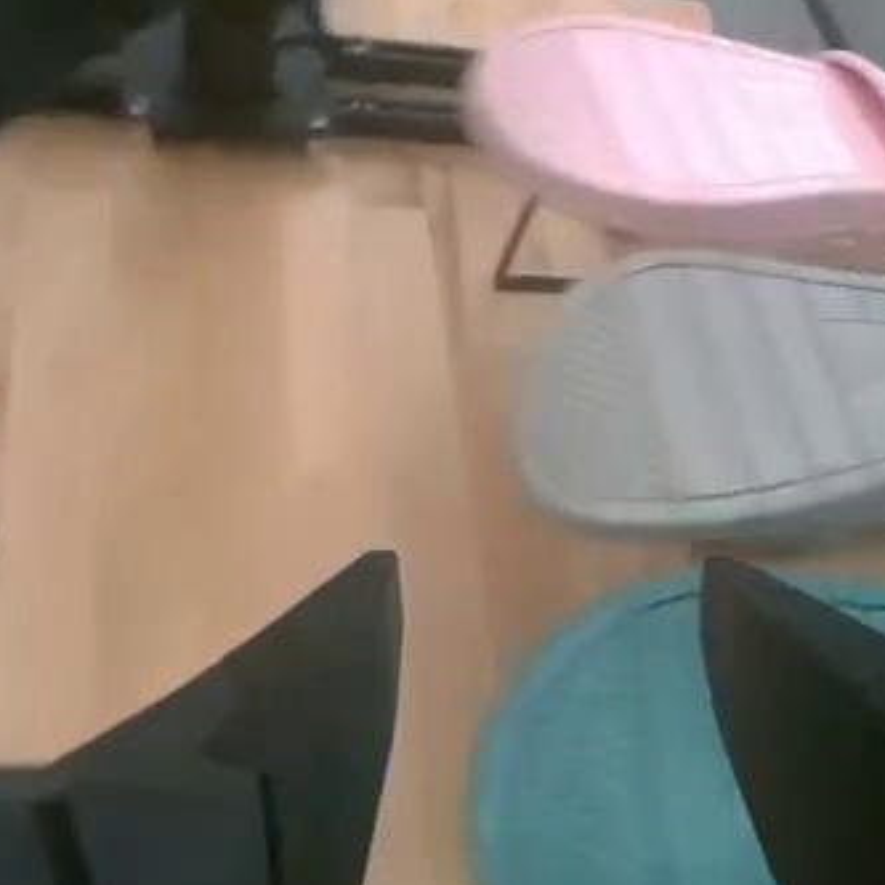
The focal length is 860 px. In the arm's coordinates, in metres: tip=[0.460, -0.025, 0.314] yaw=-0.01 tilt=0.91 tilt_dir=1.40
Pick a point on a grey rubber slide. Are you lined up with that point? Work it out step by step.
Grey rubber slide: pixel (798, 423)
Spot straight below the gripper: (347, 870)
Error right in the picture ≈ 0.121 m
Error up in the picture ≈ 0.117 m
Picture right, in the arm's axes = (cos(yaw), sin(yaw)) = (cos(-0.01), sin(-0.01)) = (1.000, -0.010)
Picture up, in the arm's axes = (-sin(yaw), cos(yaw)) = (0.010, 1.000)
Move = error right * picture right + error up * picture up = 0.121 * (1.000, -0.010) + 0.117 * (0.010, 1.000) = (0.122, 0.116) m
Goal = tip + move = (0.460, -0.025) + (0.122, 0.116) = (0.582, 0.091) m
Distance to move = sqrt(0.122^2 + 0.116^2) = 0.168 m
Lined up (within 0.02 m)? 0.168 >= 0.02, so no
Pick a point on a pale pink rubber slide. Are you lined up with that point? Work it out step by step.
Pale pink rubber slide: pixel (748, 134)
Spot straight below the gripper: (347, 870)
Error right in the picture ≈ 0.120 m
Error up in the picture ≈ 0.247 m
Picture right, in the arm's axes = (cos(yaw), sin(yaw)) = (cos(-0.01), sin(-0.01)) = (1.000, -0.010)
Picture up, in the arm's axes = (-sin(yaw), cos(yaw)) = (0.010, 1.000)
Move = error right * picture right + error up * picture up = 0.120 * (1.000, -0.010) + 0.247 * (0.010, 1.000) = (0.122, 0.246) m
Goal = tip + move = (0.460, -0.025) + (0.122, 0.246) = (0.582, 0.221) m
Distance to move = sqrt(0.122^2 + 0.246^2) = 0.275 m
Lined up (within 0.02 m)? 0.275 >= 0.02, so no
